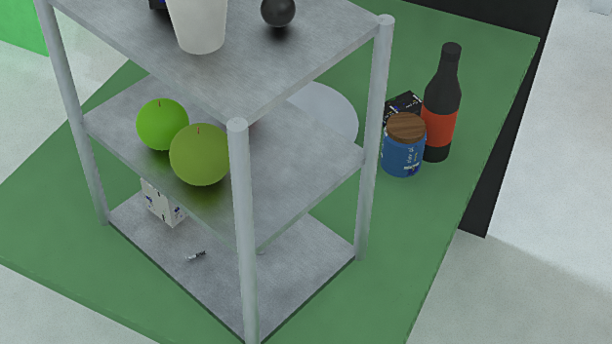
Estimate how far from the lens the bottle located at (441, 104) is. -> approximately 47.8 inches
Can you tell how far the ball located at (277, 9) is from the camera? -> approximately 31.6 inches
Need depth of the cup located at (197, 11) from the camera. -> approximately 29.4 inches
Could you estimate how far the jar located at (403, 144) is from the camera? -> approximately 48.4 inches
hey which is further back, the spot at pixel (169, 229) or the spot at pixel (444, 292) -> the spot at pixel (444, 292)
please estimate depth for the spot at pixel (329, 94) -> approximately 55.8 inches
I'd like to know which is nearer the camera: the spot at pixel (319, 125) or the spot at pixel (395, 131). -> the spot at pixel (319, 125)
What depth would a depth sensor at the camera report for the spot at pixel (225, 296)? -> approximately 43.6 inches
